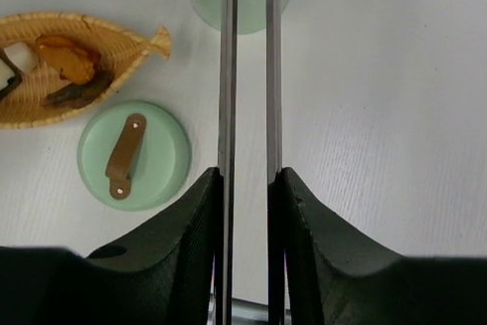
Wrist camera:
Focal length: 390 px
What's the grasp width for the green lid in m? Answer in JSON. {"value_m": 0.107}
